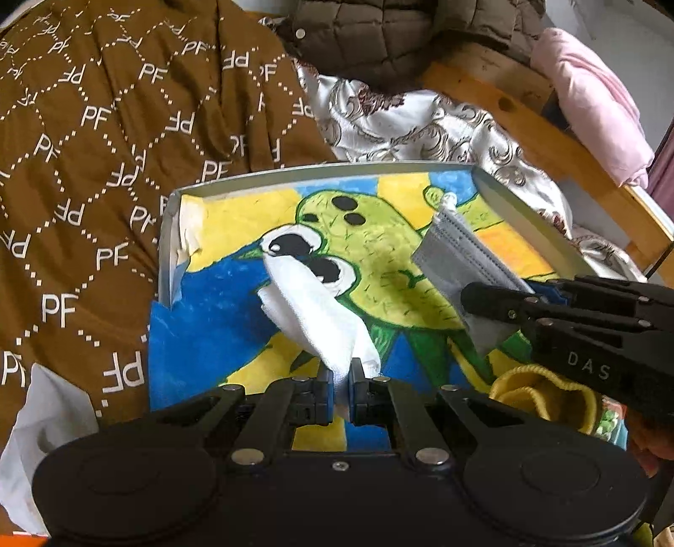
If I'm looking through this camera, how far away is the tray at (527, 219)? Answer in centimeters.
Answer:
30.7 cm.
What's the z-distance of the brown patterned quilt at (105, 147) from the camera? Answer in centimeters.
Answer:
22.6 cm.
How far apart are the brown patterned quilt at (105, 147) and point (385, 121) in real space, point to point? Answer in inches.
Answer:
15.9 in.
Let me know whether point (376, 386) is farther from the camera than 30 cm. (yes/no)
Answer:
No.
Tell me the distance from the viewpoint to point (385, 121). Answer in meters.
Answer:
0.454 m.
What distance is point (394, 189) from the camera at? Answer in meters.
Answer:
0.324 m.
